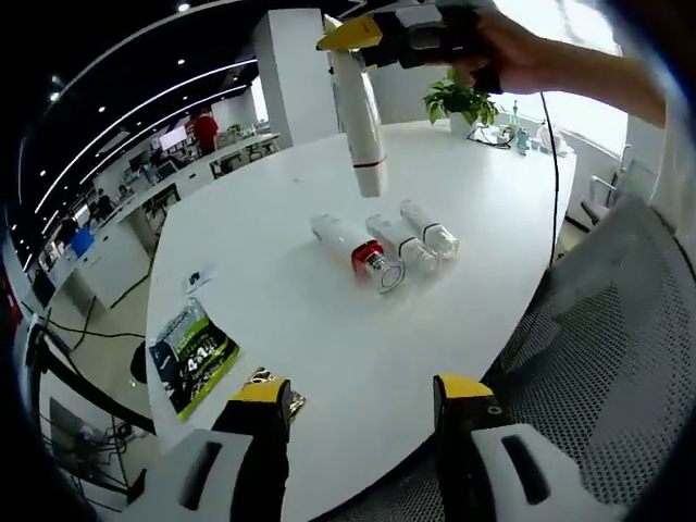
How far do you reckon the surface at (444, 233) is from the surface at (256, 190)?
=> I'd say 53.1cm.
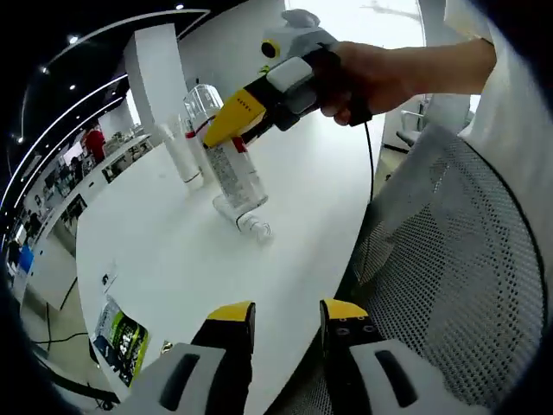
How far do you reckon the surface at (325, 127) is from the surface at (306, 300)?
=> I'd say 58.1cm.
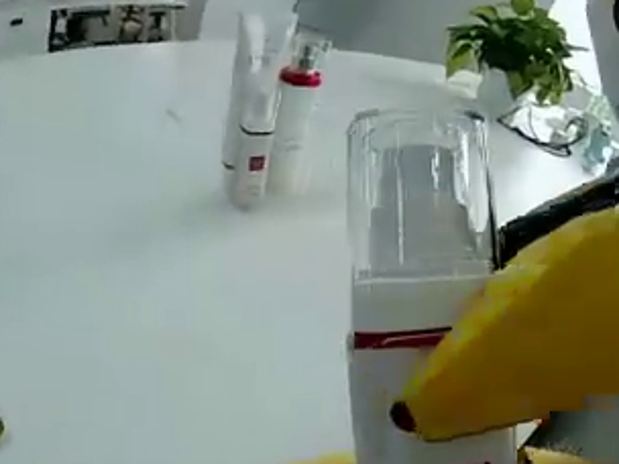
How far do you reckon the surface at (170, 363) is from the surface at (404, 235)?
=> I'd say 22.8cm.
